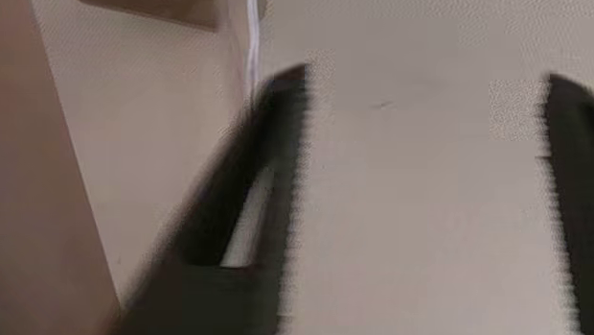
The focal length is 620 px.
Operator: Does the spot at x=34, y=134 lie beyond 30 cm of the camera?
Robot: yes
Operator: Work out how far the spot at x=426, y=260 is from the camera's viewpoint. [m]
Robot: 0.358 m
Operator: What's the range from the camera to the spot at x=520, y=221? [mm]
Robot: 310 mm
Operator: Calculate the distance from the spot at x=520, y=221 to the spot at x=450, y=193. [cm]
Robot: 4.0 cm
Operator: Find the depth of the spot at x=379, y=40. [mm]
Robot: 251 mm
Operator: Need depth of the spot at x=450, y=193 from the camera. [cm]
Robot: 30.9 cm
